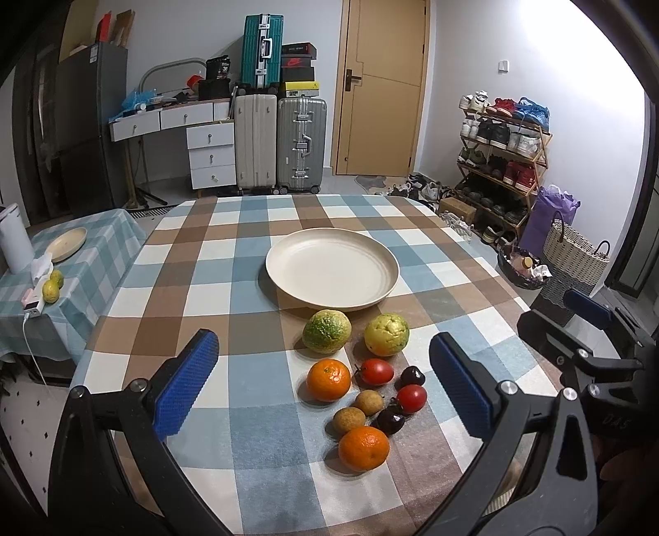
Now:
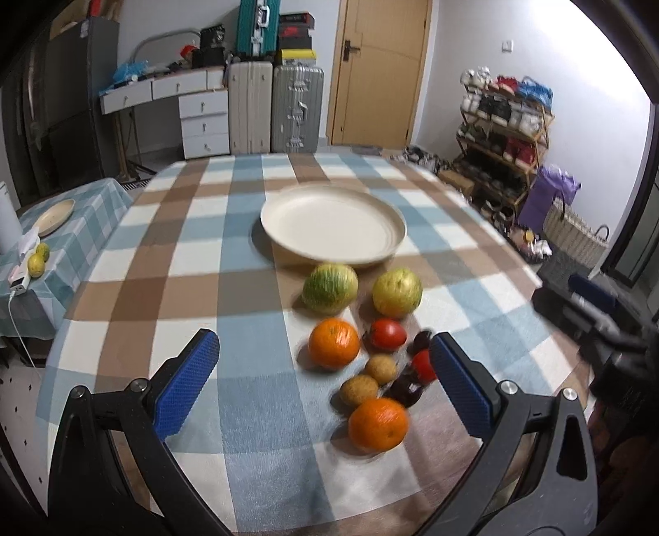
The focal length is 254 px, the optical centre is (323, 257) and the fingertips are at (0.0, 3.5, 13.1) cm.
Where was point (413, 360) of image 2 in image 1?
[398, 393]
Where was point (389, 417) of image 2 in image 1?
[371, 442]
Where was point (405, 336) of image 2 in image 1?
[392, 372]
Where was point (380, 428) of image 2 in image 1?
[363, 451]
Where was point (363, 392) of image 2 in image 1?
[352, 421]
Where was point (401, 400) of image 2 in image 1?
[385, 428]
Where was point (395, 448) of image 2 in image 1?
[378, 468]
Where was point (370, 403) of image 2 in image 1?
[357, 430]
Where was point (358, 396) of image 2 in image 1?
[348, 425]
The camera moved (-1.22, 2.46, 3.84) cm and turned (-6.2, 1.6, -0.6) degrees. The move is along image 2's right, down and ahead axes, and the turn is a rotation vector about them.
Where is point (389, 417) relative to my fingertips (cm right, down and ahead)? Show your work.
Same point in image 1: (371, 442)
Lens distortion: noticeable, but triangulation still works here
Corrected for the turn = (371, 442) rotated by (6.2, -1.6, 0.6) degrees = (359, 403)
Disparity in x = 359 - 389 = -30 px
Pixels from centre = 359 - 323 = 36 px
Depth = (focal length * move right - pixels from centre * move ahead) / disparity = (254 * (-1.22) - 36 * 3.84) / (-30) = (-309.88 - 138.24) / (-30) = -448.12 / (-30) = 14.9 cm
Right of the camera ≈ 4.7 cm
Down from the camera ≈ 11.3 cm
From the fingertips = (right, down, depth) - fingertips = (4.7, 11.3, 14.9) - (0.0, 3.5, 13.1) = (4.7, 7.8, 1.8) cm
Between the fingers? no
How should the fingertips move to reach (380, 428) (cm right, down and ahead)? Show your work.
Same point in image 1: (363, 451)
Lens distortion: noticeable, but triangulation still works here
Corrected for the turn = (363, 451) rotated by (6.2, -1.6, 0.6) degrees = (351, 410)
Disparity in x = 351 - 380 = -29 px
Pixels from centre = 351 - 323 = 28 px
Depth = (focal length * move right - pixels from centre * move ahead) / disparity = (254 * (-1.22) - 28 * 3.84) / (-29) = (-309.88 - 107.52) / (-29) = -417.4 / (-29) = 14.4 cm
Right of the camera ≈ 4.0 cm
Down from the camera ≈ 11.9 cm
From the fingertips = (right, down, depth) - fingertips = (4.0, 11.9, 14.4) - (0.0, 3.5, 13.1) = (4.0, 8.4, 1.3) cm
Between the fingers? no
